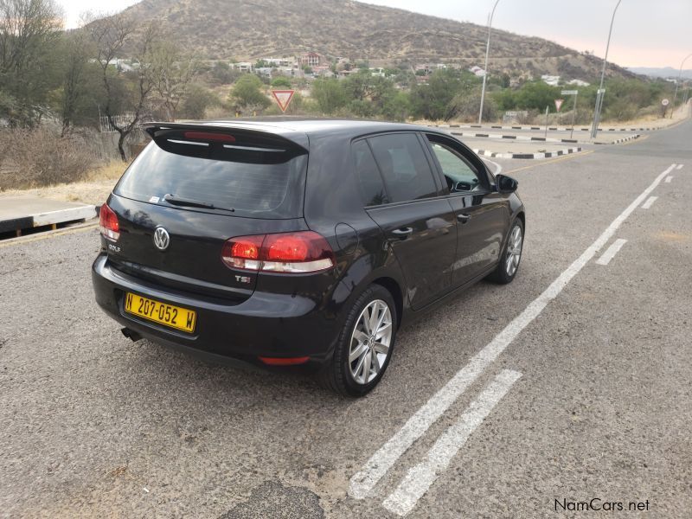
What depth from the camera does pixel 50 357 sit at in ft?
11.5

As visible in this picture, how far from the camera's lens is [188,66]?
113 ft

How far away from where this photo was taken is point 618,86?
61719mm

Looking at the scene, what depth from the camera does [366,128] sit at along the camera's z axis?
331 centimetres

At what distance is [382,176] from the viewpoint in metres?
3.27

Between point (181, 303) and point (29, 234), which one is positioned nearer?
point (181, 303)

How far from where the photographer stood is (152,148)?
3.20 metres

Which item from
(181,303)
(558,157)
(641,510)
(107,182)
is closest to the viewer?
(641,510)

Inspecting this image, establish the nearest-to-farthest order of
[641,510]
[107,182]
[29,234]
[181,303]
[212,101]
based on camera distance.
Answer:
[641,510], [181,303], [29,234], [107,182], [212,101]

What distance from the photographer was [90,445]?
8.61 feet

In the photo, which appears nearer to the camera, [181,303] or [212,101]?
[181,303]

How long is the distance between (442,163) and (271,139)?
1.61 meters

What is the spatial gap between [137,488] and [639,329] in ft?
12.5

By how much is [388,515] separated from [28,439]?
183 cm

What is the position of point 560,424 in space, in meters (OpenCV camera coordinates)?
(1.18, 0.90, 2.90)

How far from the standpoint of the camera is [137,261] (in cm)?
298

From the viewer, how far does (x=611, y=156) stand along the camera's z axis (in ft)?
61.7

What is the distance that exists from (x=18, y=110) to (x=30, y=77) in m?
2.32

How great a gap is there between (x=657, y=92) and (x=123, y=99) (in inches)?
2708

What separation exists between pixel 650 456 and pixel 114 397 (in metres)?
2.88

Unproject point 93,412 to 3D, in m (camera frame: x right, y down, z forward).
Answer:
(-1.38, 0.84, 2.90)

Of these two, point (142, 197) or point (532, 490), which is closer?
point (532, 490)

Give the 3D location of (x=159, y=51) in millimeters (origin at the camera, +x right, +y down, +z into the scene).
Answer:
(-11451, -12779, 32531)
